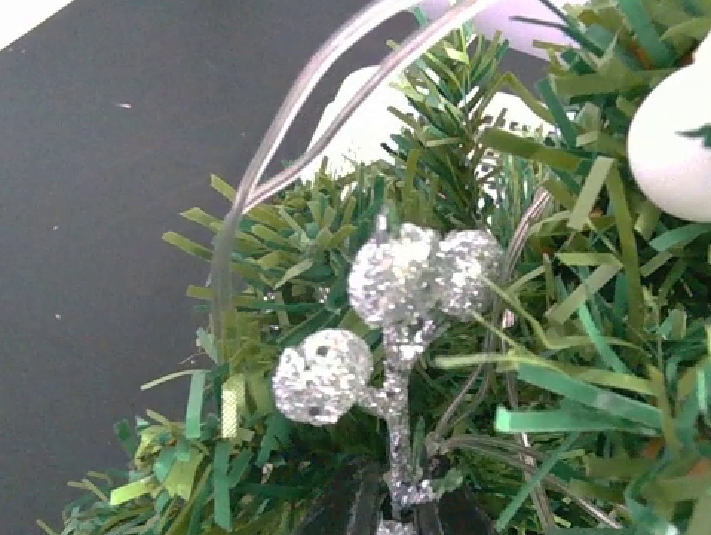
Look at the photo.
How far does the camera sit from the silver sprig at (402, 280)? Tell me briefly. Somewhere near 8.2 cm.
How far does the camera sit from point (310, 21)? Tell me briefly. Somewhere near 67.2 cm.
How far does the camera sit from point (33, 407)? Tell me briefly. Somewhere near 38.3 cm.
